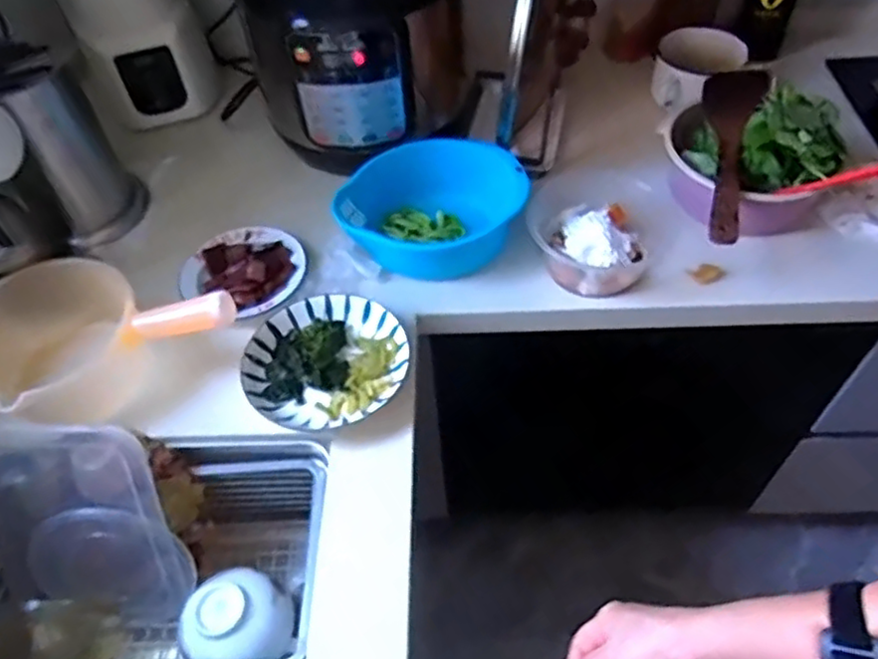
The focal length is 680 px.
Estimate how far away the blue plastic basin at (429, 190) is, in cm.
85.7
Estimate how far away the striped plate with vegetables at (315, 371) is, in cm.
75.2
